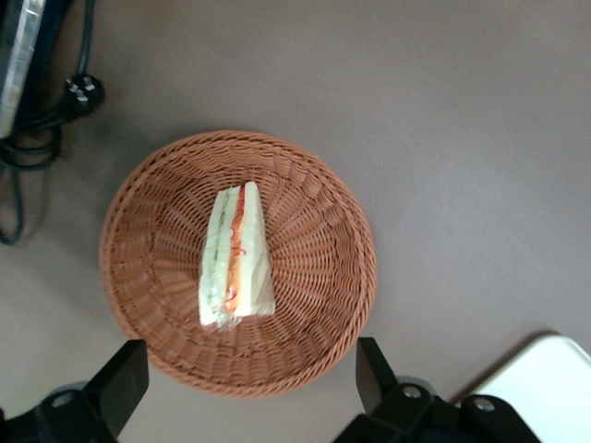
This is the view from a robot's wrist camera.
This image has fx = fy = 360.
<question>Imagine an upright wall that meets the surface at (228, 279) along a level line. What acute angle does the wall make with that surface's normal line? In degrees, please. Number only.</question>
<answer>44</answer>
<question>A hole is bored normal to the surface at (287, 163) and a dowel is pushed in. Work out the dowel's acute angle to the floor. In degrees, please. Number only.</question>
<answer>29</answer>
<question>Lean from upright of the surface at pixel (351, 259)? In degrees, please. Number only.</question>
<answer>28</answer>
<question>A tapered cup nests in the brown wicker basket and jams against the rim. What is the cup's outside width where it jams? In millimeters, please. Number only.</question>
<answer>275</answer>
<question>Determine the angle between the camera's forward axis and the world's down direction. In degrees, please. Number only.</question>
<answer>10</answer>
